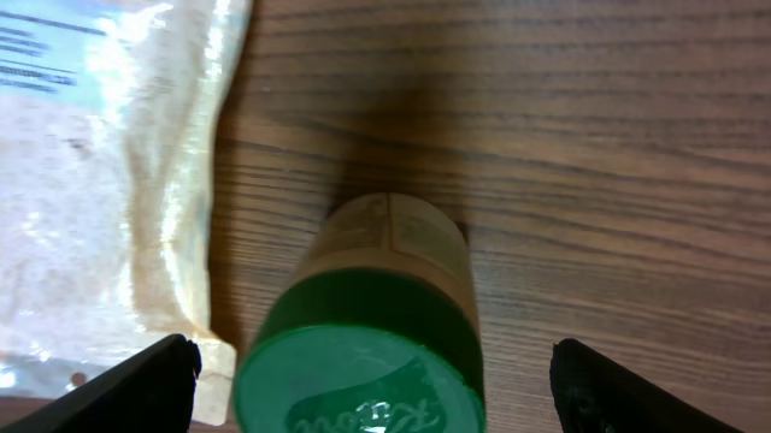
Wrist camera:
From the fingertips, the nearer of the printed label at <49, 34> and the green-capped container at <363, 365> is the green-capped container.
